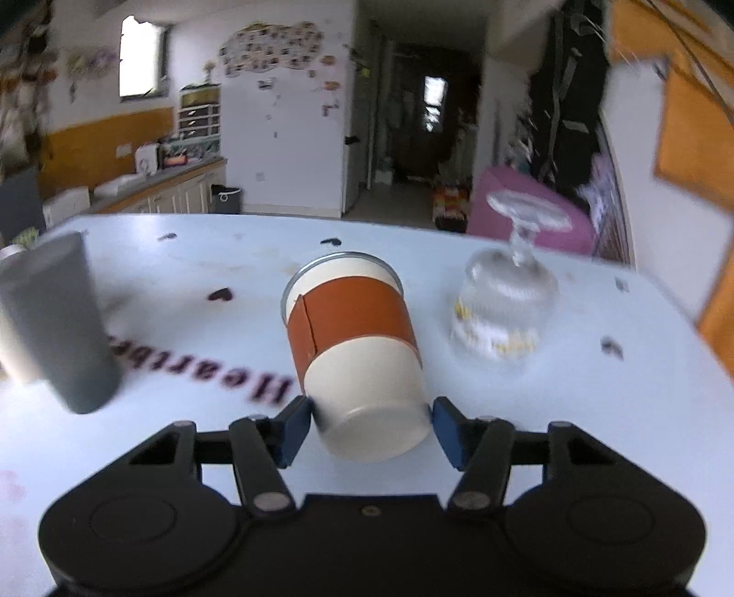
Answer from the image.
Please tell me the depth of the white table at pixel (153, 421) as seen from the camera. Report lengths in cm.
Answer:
18.3
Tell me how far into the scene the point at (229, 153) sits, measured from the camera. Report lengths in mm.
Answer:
2520
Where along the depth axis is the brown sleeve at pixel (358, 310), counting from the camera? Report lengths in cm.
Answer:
14.5
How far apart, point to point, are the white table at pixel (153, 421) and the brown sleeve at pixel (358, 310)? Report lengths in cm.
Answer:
16.0
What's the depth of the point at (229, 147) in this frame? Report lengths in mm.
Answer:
2488
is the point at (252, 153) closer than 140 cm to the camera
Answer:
no
